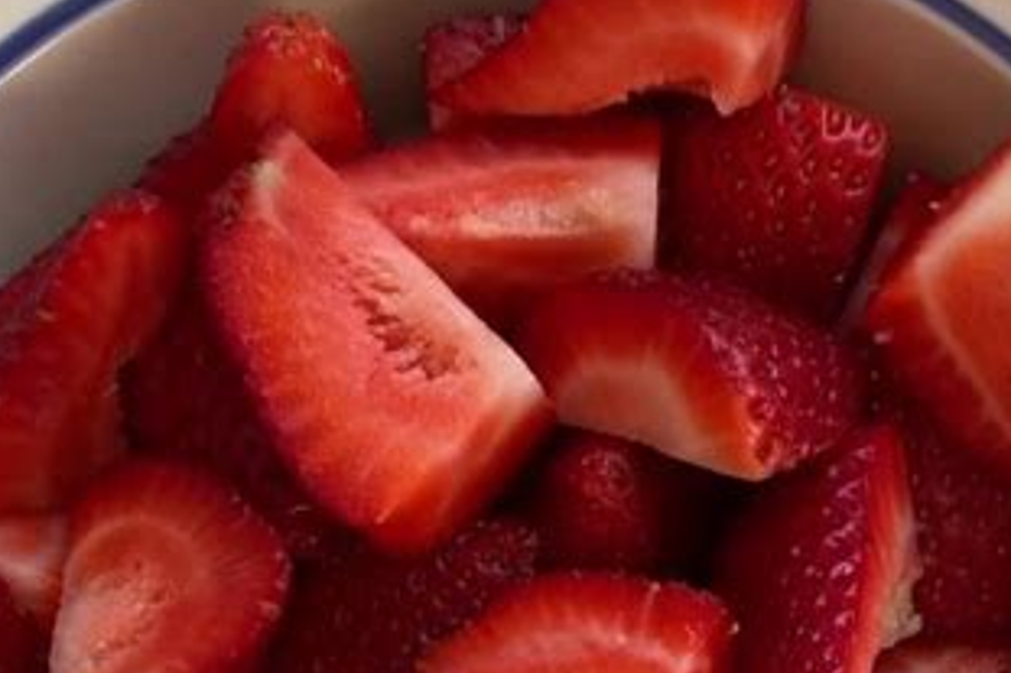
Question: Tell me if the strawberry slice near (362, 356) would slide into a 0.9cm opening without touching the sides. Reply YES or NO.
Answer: NO

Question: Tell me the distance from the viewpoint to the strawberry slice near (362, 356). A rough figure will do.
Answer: Close to 0.36m.

